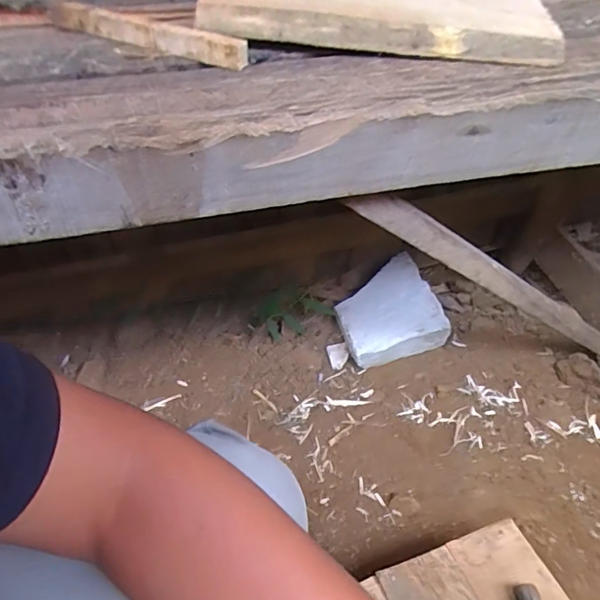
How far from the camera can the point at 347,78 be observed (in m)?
0.424

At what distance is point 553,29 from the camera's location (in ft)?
1.508

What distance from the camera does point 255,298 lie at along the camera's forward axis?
1127 mm

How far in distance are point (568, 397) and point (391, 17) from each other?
0.752m

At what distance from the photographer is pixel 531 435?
34.01 inches

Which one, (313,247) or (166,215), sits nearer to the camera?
(166,215)

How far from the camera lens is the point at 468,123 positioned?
42.6 cm

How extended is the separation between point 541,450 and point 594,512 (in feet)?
0.408

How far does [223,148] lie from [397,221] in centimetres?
22.0

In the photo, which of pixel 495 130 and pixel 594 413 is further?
pixel 594 413

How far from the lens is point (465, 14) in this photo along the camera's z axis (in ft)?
1.550

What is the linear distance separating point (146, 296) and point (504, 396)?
0.714 metres

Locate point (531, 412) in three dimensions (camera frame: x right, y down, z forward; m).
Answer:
(0.418, 0.204, 0.887)

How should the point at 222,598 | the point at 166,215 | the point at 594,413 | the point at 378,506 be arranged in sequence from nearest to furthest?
the point at 222,598, the point at 166,215, the point at 378,506, the point at 594,413

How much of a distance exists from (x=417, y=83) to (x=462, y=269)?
10.37 inches

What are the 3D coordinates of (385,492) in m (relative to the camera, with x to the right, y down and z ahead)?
(0.135, 0.305, 0.774)

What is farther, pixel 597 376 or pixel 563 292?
pixel 563 292

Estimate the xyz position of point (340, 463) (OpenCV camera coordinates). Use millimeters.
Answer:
(69, 275, 823)

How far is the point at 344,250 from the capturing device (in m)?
1.011

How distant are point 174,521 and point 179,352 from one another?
802 millimetres

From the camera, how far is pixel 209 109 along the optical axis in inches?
15.33

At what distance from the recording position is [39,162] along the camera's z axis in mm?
352

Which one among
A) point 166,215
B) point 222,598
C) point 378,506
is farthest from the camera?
point 378,506
